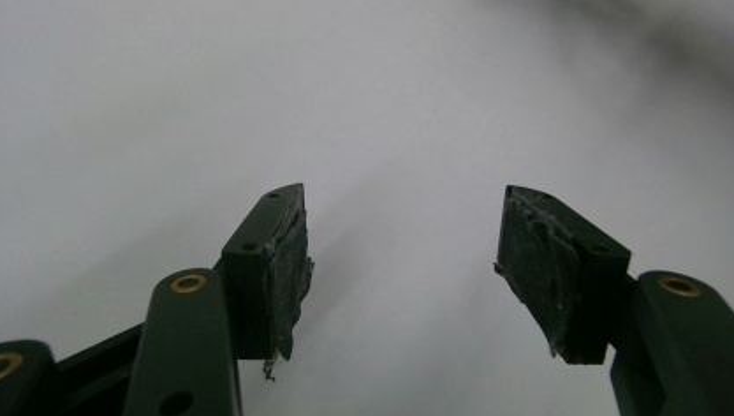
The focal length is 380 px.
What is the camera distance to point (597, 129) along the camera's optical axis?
0.661 feet

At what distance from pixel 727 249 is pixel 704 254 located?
0.01 meters

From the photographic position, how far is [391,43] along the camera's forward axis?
0.19 metres

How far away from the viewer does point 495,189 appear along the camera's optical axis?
17.0 cm

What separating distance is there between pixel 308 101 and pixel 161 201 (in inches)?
2.85

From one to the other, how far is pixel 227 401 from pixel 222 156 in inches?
4.64

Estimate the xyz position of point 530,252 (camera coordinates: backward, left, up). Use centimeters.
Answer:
(-8.8, -3.8, -1.0)

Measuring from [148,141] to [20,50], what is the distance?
0.06 meters

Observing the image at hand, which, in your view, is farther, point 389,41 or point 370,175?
point 389,41

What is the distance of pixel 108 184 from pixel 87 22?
3.07 inches

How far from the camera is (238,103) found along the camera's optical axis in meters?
0.16

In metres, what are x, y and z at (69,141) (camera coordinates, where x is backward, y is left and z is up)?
(-0.137, 0.107, 0.024)

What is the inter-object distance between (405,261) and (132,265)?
0.310 feet

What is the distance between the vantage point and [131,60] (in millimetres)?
155

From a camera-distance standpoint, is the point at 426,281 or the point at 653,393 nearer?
the point at 653,393

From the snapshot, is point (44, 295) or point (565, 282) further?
point (44, 295)

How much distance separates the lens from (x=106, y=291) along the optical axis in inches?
4.74

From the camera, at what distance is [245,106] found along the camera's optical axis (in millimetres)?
159

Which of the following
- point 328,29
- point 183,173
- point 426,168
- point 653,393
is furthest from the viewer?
point 328,29

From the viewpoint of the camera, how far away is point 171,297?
0.06 meters

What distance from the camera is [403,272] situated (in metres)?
0.14

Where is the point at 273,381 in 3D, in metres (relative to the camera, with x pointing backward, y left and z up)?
(-0.117, 0.029, -0.053)

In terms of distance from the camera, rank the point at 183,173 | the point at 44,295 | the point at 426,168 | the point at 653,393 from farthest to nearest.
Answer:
1. the point at 426,168
2. the point at 183,173
3. the point at 44,295
4. the point at 653,393
